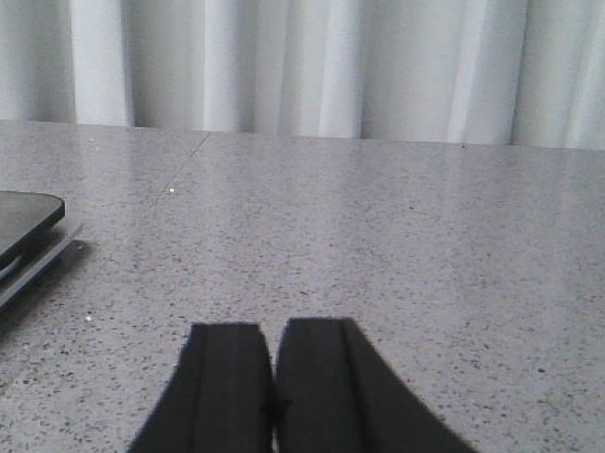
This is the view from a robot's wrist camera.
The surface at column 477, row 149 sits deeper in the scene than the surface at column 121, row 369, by 0.390 meters.
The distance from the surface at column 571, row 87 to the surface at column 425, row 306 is 0.449 meters.
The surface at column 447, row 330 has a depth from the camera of 0.346 meters.
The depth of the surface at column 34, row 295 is 0.357 meters.
